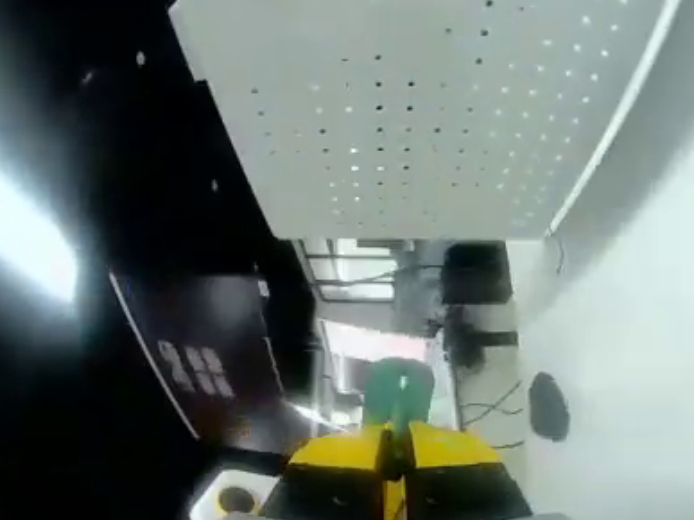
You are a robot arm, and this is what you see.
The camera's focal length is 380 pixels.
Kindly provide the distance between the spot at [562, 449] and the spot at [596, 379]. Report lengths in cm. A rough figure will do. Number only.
12
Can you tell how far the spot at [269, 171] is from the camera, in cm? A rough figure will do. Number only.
38
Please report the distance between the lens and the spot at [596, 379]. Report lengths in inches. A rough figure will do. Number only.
13
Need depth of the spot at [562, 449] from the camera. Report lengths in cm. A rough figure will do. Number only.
37
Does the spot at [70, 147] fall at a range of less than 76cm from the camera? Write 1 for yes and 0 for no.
0
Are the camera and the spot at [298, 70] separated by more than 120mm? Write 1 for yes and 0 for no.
1
